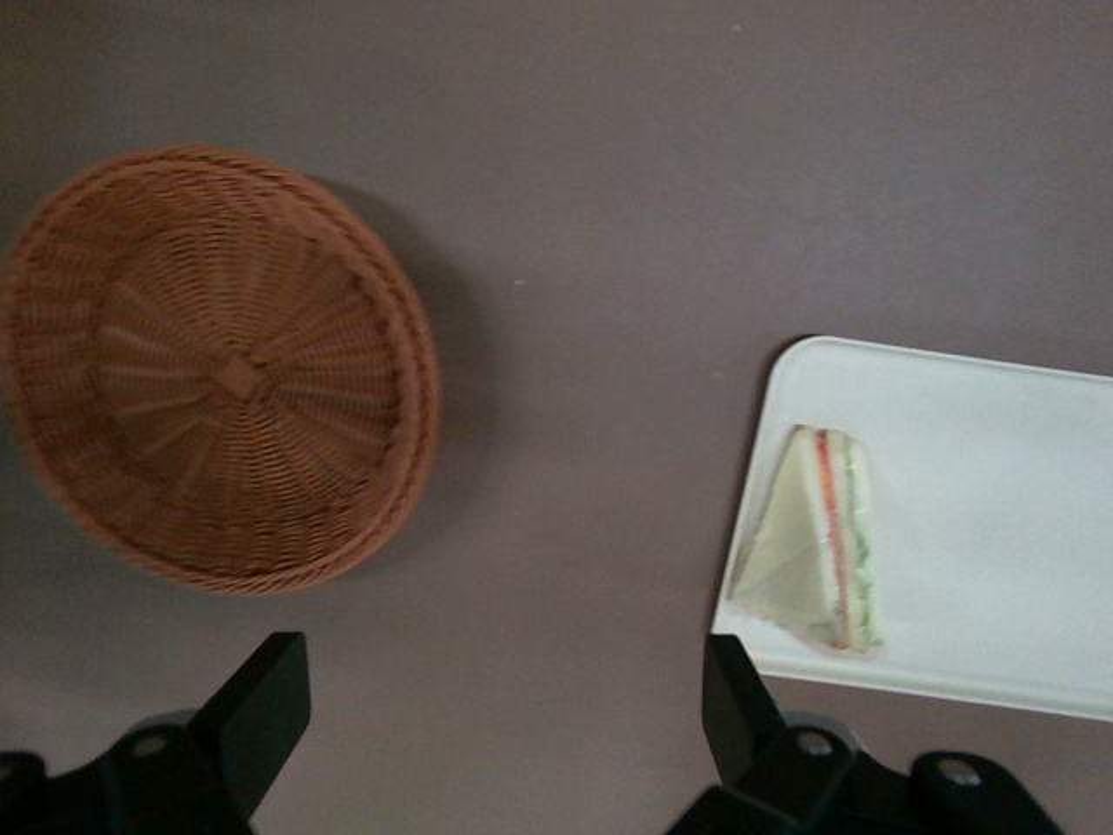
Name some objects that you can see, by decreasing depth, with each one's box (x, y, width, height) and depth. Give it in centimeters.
- white tray: [713, 337, 400, 383], 48.1 cm
- brown wicker basket: [2, 146, 440, 449], 46.4 cm
- wrapped sandwich: [730, 426, 152, 226], 43.6 cm

